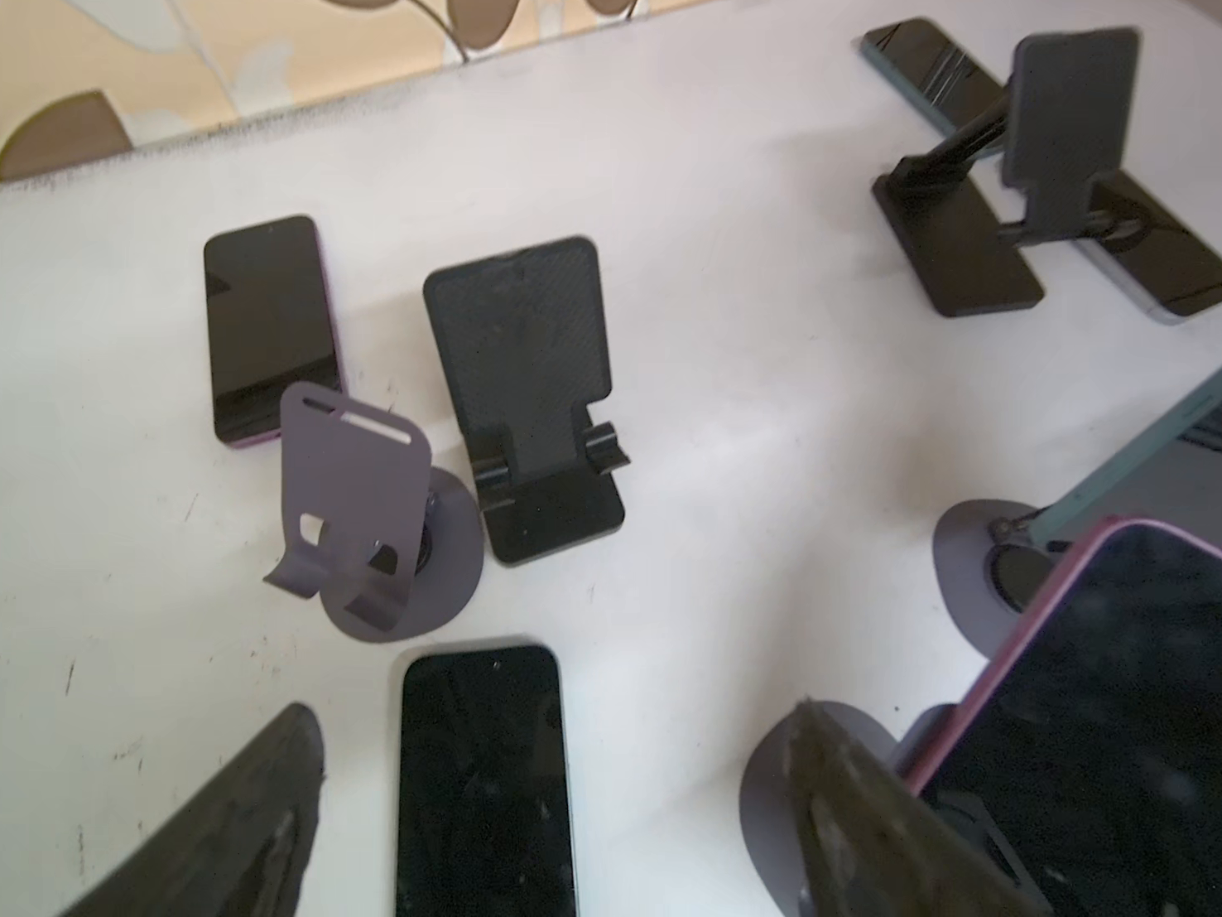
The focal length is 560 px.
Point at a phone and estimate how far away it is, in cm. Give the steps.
Pixel: (484, 794)
Edge pixels: (400, 781), (566, 781)
Span in the image = 566 - 400 = 166 px
Physical span: about 7.0 cm
Depth = focal length * physical span / span in the image = 560 * 7.0 / 166 = 23.6 cm
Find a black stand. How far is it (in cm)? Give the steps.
Pixel: (1058, 118)
Edge pixels: (982, 114), (1098, 236)
Span in the image = sqrt((1098 - 982)^2 + (236 - 114)^2) = 168 px
Physical span: about 9.3 cm
Depth = focal length * physical span / span in the image = 560 * 9.3 / 168 = 31.0 cm
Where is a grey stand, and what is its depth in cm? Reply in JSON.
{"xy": [390, 562], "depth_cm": 22.7}
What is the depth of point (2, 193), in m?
0.388
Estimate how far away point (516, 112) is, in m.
0.432
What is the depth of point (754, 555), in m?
0.281
